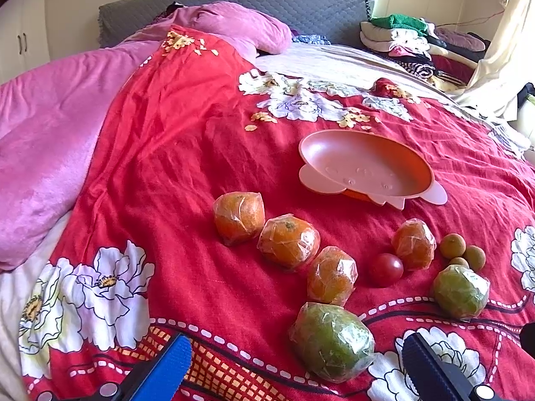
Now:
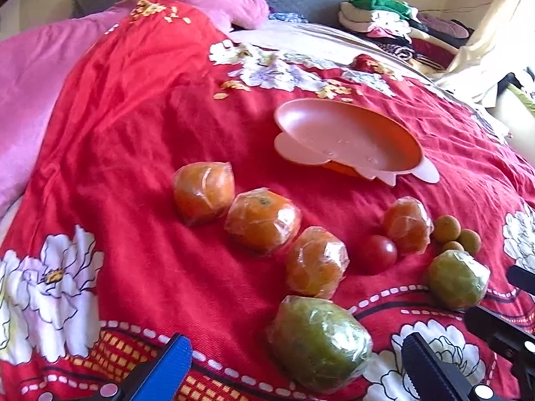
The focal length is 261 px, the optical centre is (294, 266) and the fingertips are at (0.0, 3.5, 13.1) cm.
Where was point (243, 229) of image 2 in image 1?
[272, 248]
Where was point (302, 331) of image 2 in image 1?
[316, 329]
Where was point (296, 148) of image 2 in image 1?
[317, 179]
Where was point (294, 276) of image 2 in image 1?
[312, 287]
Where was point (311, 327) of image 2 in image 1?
[322, 326]
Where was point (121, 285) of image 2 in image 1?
[171, 291]
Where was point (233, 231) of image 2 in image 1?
[264, 250]
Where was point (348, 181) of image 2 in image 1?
[364, 205]
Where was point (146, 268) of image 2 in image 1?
[192, 278]
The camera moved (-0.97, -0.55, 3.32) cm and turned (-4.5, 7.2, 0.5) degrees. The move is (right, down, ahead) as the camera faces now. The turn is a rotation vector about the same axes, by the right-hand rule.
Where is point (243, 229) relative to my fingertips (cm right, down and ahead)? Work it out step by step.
In image 1: (272, 248)
Lens distortion: small
Without the rotation = (272, 248) rotated by (4.5, -7.2, -0.5) degrees = (238, 227)
Parallax in x = 238 - 243 = -5 px, too small to triangulate
Estimated depth ≈ 15.1 cm
Right of the camera = (x - centre x) * depth / focal length = (243 - 294) * 15.1 / 261 = -3.0 cm
Down from the camera = (y - centre y) * depth / focal length = (229 - 266) * 15.1 / 261 = -2.1 cm
From the fingertips = (right, down, depth) - fingertips = (-3.0, -2.1, 15.1) - (0.0, 3.5, 13.1) = (-3.0, -5.6, 2.0) cm
Would closing now pinch that exact spot? no
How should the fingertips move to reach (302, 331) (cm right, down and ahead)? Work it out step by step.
In image 1: (316, 329)
Lens distortion: small
Without the rotation = (316, 329) rotated by (4.5, -7.2, -0.5) degrees = (283, 307)
Parallax in y = 307 - 331 = -24 px
Pixels from centre = 307 - 266 = 41 px
Depth = (focal length * move down - pixels from centre * move ahead) / parallax = (261 * (-0.55) - 41 * 3.32) / (-24) = (-143.55 - 136.12) / (-24) = -279.67 / (-24) = 11.7 cm
Right of the camera = (x - centre x) * depth / focal length = (302 - 294) * 11.7 / 261 = 0.4 cm
Down from the camera = (y - centre y) * depth / focal length = (331 - 266) * 11.7 / 261 = 2.9 cm
From the fingertips = (right, down, depth) - fingertips = (0.4, 2.9, 11.7) - (0.0, 3.5, 13.1) = (0.4, -0.6, -1.4) cm
Would closing now pinch that exact spot? yes
